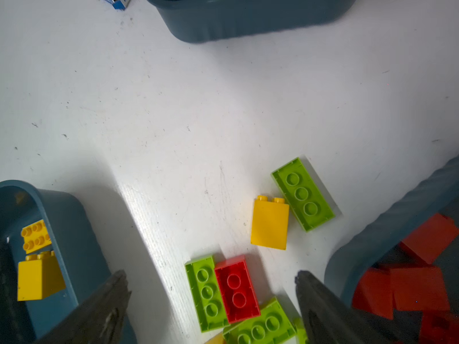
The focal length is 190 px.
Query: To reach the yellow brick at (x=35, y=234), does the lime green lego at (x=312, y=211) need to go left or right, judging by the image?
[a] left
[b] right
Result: a
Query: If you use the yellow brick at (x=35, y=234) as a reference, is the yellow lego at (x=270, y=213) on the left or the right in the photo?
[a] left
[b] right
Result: b
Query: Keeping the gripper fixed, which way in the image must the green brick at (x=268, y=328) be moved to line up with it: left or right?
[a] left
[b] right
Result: a
